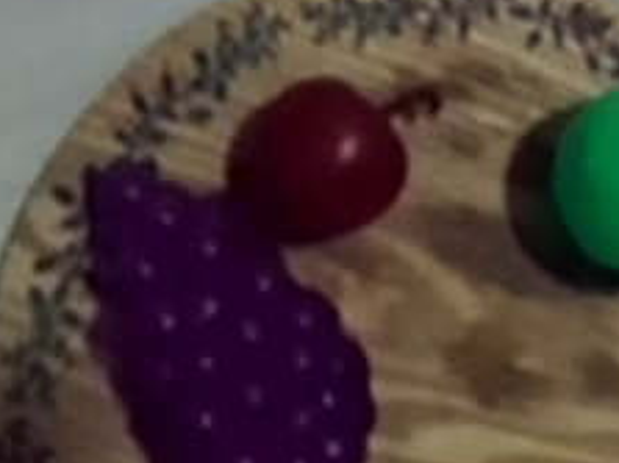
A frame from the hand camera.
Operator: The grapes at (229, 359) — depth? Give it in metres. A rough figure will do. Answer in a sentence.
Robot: From where the picture was taken, the grapes at (229, 359) is about 0.30 metres away.
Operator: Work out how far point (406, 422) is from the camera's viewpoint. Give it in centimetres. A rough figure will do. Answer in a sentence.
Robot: Relative to the camera, point (406, 422) sits at a depth of 36 centimetres.
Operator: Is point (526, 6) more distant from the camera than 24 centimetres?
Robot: yes
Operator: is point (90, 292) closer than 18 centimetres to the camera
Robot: no
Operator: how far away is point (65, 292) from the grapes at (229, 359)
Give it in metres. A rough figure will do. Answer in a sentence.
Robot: As the crow flies, the grapes at (229, 359) to point (65, 292) is 0.07 metres.
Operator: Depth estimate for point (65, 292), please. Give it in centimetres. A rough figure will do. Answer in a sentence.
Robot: Point (65, 292) sits 34 centimetres from the camera.
